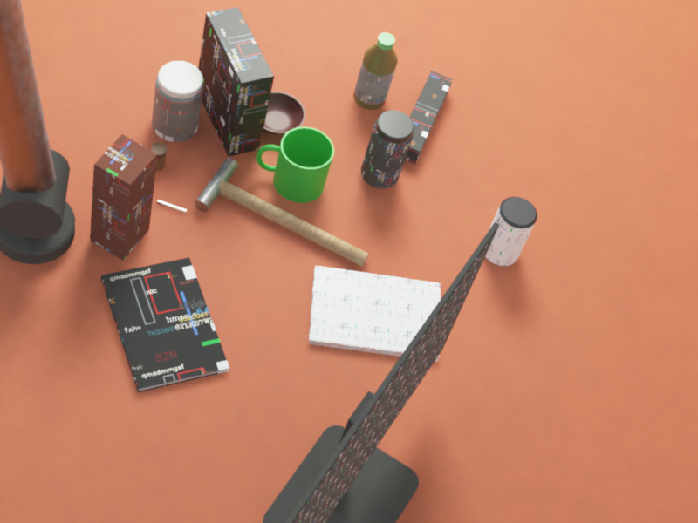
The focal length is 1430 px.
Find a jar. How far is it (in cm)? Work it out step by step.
Pixel: (177, 101)
Endpoints: (173, 141), (181, 61)
Size in pixels = √((181 − 173)² + (141 − 61)²) = 80 px
Actual size ≈ 14.5 cm
Distance from the camera = focal length × actual size ÷ size in pixels = 1430 × 14.5 ÷ 80 = 259.2 cm
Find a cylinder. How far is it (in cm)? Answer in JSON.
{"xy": [162, 154], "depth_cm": 242.2}
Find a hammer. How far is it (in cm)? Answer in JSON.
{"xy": [272, 213], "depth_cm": 242.1}
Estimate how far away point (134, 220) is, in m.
2.28
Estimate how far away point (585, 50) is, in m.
2.81
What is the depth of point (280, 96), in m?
2.57
